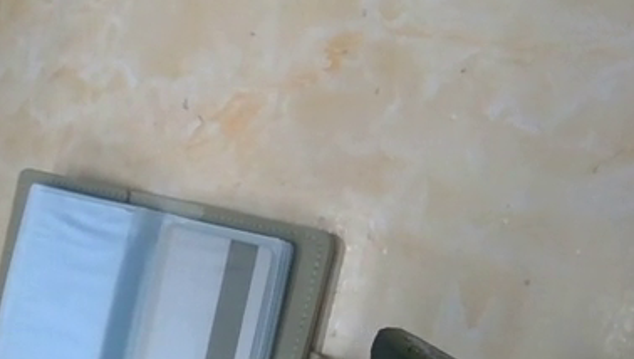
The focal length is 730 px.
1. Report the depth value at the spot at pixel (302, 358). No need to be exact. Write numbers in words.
twenty-five centimetres
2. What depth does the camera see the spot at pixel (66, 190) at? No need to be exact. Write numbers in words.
thirty-one centimetres
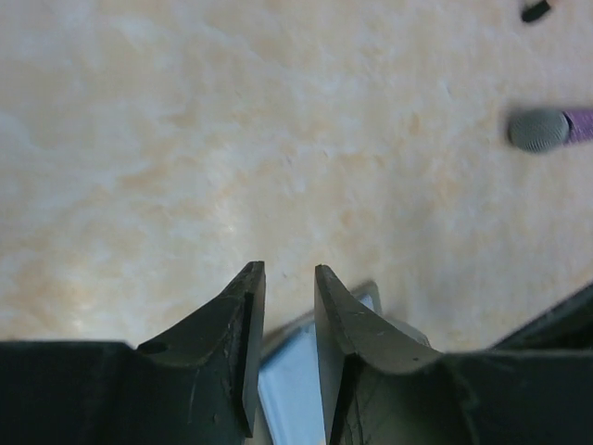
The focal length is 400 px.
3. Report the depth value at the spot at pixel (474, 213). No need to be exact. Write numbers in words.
forty-four centimetres
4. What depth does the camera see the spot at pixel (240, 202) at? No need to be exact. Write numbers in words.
twenty-nine centimetres
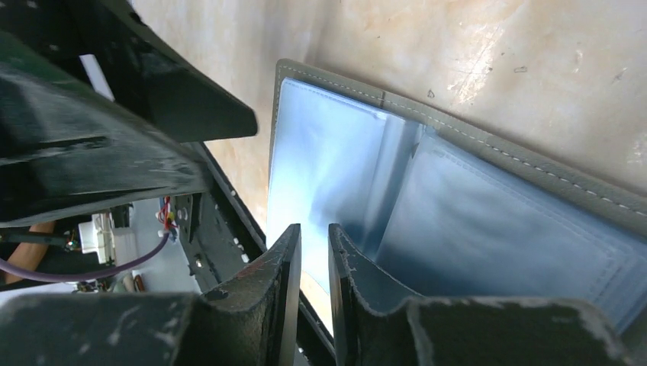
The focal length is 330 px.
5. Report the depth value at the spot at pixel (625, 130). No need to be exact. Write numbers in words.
seven centimetres
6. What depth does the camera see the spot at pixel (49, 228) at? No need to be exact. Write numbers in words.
one hundred fifteen centimetres
